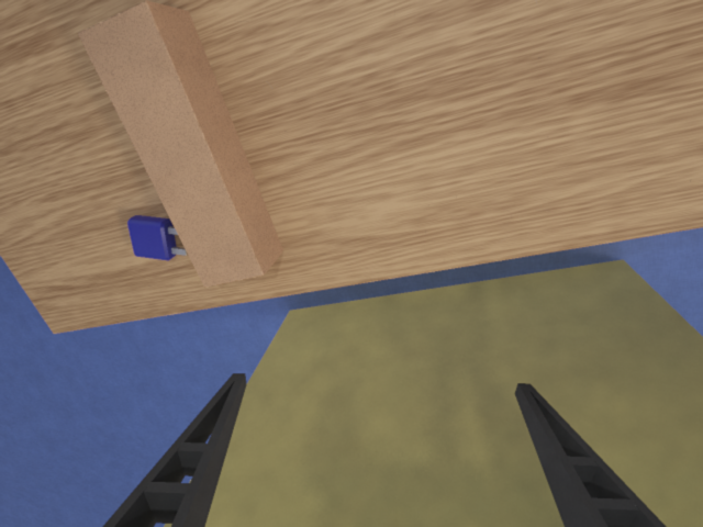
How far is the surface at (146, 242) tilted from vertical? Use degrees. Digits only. 90
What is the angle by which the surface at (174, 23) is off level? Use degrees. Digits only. 90
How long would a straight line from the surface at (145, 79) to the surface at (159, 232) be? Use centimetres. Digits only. 14.5
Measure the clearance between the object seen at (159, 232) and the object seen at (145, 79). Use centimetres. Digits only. 2.6
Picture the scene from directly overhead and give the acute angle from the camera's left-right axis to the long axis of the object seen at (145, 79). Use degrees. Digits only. 73
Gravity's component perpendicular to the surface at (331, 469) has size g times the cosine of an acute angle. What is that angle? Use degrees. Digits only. 90
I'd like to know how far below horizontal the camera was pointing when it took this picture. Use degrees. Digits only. 62
